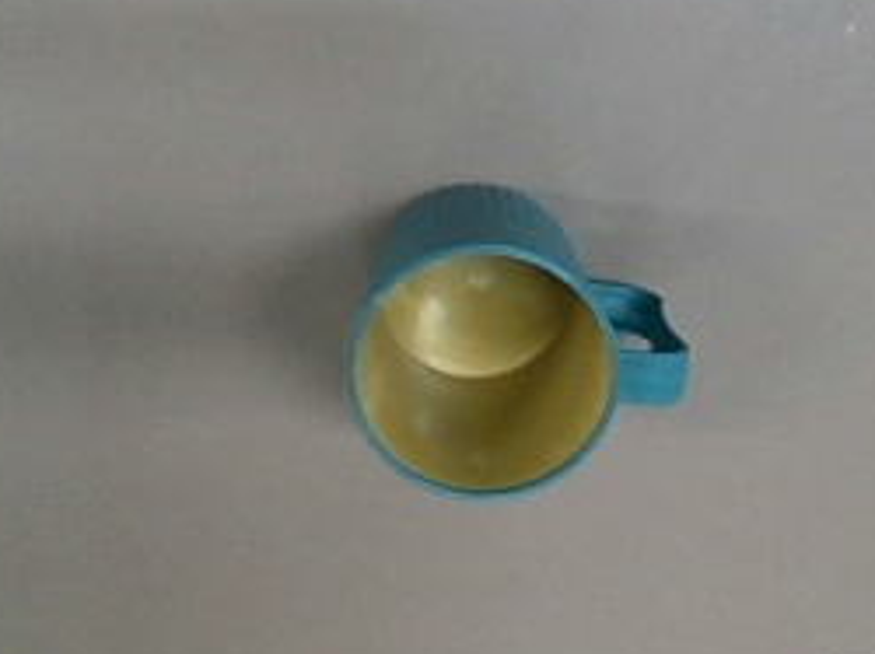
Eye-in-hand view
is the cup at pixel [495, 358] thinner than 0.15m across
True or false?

True

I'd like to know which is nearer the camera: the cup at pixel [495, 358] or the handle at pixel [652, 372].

The handle

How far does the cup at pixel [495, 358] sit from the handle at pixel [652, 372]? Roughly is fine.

9cm

